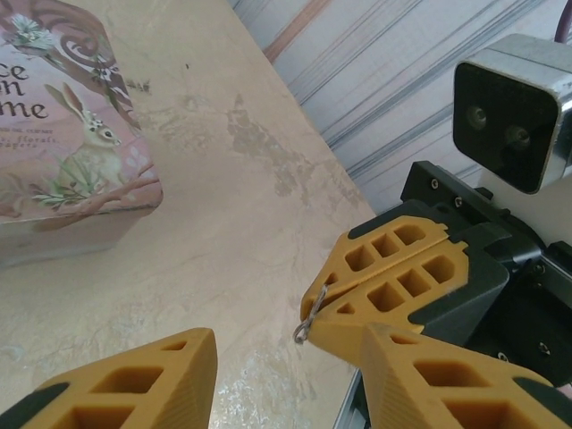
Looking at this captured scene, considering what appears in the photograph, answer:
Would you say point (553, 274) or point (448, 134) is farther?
point (448, 134)

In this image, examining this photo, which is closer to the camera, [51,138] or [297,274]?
[51,138]

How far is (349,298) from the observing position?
0.13 meters

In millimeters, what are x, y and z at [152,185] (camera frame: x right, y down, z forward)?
(-93, -19, 248)

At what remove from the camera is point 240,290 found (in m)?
0.37

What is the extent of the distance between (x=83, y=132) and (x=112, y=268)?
0.12 metres

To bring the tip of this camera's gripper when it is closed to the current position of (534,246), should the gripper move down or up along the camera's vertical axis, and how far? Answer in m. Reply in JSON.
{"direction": "up", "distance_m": 0.021}

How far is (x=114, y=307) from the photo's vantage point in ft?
0.91

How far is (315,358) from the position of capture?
1.318 feet

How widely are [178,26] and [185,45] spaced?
0.113ft

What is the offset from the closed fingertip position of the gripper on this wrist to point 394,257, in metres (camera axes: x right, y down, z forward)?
(0.043, -0.016, 0.042)

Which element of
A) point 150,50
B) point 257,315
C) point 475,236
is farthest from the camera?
point 150,50

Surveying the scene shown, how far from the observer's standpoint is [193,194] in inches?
15.10

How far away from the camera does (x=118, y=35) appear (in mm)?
411

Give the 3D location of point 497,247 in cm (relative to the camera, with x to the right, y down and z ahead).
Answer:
(8.2, 1.3, 13.2)

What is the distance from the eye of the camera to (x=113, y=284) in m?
0.28

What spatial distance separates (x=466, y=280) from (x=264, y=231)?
1.073 ft

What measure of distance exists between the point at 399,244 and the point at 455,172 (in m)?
0.58

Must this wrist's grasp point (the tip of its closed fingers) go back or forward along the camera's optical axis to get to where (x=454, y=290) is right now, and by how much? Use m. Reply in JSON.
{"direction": "forward", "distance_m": 0.027}

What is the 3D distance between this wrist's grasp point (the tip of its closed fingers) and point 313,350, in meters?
0.34

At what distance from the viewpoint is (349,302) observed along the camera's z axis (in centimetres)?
12.6

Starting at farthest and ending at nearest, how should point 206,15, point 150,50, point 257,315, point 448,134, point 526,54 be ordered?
1. point 448,134
2. point 206,15
3. point 150,50
4. point 257,315
5. point 526,54

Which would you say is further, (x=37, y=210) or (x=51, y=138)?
(x=51, y=138)

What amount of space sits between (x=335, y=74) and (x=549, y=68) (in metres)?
0.61

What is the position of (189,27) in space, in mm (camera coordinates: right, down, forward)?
(-140, -277, 518)

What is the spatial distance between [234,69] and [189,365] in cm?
55.4

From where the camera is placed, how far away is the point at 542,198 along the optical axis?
137mm
